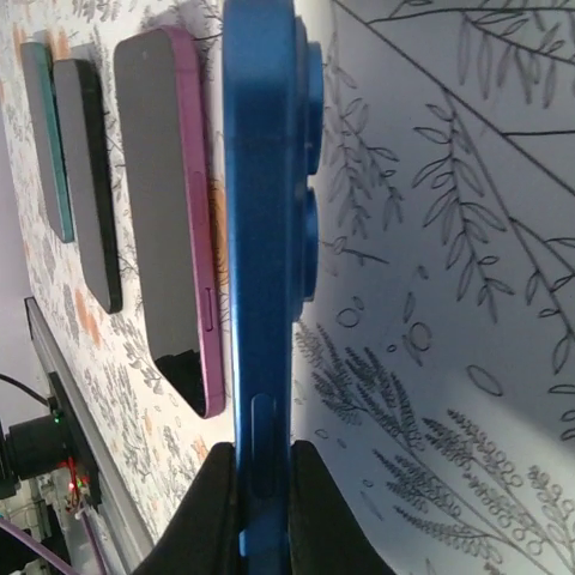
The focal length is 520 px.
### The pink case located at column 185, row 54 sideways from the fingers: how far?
28 millimeters to the left

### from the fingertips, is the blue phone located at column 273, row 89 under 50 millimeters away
no

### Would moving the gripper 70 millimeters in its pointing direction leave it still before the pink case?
yes

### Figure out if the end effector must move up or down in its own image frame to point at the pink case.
up

